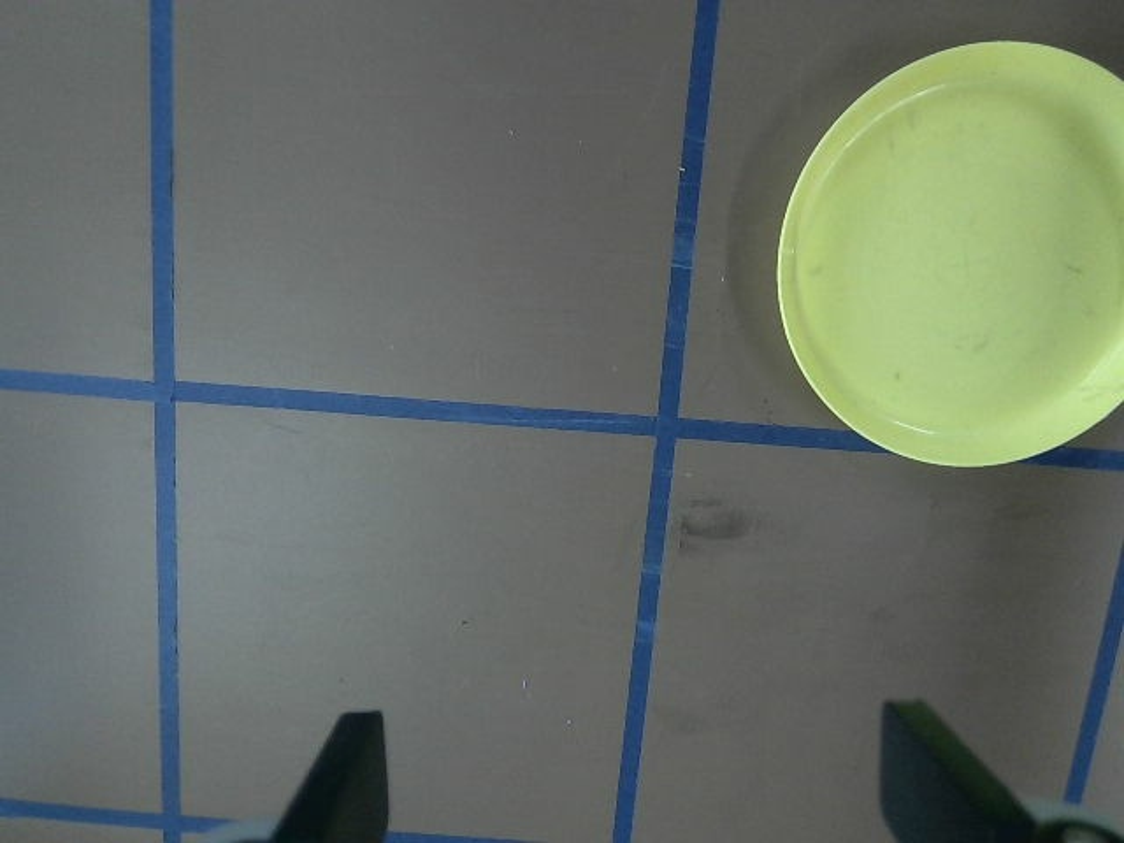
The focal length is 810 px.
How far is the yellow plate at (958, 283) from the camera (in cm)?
35.6
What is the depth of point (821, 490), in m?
0.398
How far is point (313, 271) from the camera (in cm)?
38.0
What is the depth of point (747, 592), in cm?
40.9
